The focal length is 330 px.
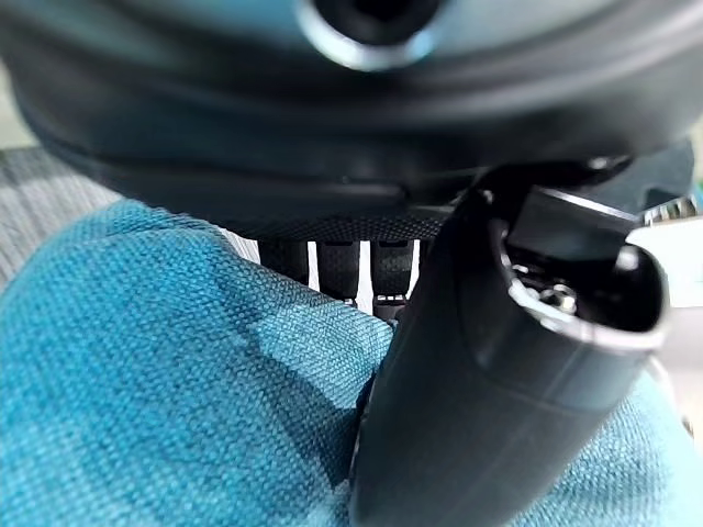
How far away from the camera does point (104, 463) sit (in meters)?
0.07

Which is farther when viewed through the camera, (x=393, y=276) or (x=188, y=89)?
(x=393, y=276)

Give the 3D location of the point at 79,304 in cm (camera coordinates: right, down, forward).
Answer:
(-6.6, 0.7, 7.7)

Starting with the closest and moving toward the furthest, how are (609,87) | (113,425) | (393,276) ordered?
(609,87) < (113,425) < (393,276)

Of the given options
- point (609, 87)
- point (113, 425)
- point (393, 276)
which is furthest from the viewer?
point (393, 276)

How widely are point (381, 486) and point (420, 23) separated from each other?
0.09 m

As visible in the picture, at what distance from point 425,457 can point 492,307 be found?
0.04 m

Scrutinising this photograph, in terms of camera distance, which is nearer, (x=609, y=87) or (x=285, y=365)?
(x=609, y=87)

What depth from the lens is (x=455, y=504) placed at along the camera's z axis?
2.78 inches

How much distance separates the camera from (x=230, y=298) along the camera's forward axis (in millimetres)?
76

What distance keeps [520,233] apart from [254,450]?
2.76 inches

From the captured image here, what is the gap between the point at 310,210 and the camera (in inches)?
2.73

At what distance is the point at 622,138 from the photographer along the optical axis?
52 millimetres

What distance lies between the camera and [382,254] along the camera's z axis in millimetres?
116

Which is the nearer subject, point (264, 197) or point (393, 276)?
point (264, 197)

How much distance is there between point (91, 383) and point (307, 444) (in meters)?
0.05

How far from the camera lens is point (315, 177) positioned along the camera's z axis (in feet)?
0.20

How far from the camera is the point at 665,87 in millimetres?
48

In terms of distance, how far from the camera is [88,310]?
76mm

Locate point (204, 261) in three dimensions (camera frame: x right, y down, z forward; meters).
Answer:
(-0.038, -0.003, 0.078)

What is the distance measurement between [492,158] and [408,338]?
1.46 inches

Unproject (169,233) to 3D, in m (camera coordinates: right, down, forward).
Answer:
(-0.047, -0.010, 0.080)
